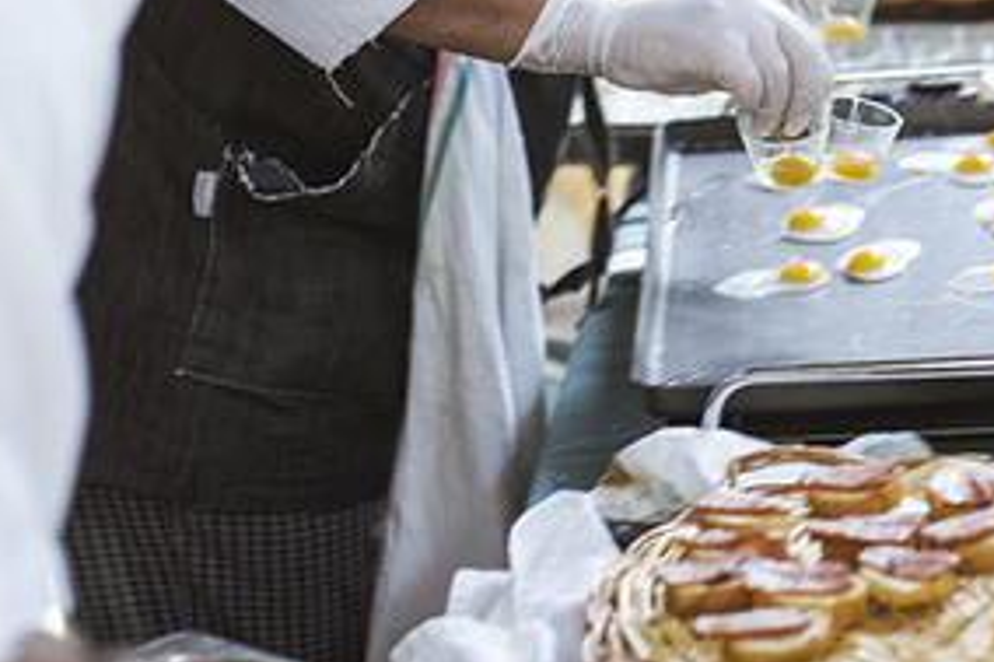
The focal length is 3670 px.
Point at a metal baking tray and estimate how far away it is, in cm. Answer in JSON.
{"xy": [967, 331], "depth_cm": 229.4}
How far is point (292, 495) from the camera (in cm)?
258.9
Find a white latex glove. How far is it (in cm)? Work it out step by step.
Location: (687, 47)
Edge pixels: (537, 22), (831, 71)
Size in pixels = √((831 − 537)² + (71 − 22)²) = 298 px
Physical size ≈ 19.2 cm
Depth = focal length × physical size / size in pixels = 3670 × 19.2 / 298 = 236.5 cm
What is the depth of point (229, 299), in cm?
250.3
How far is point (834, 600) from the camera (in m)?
1.86
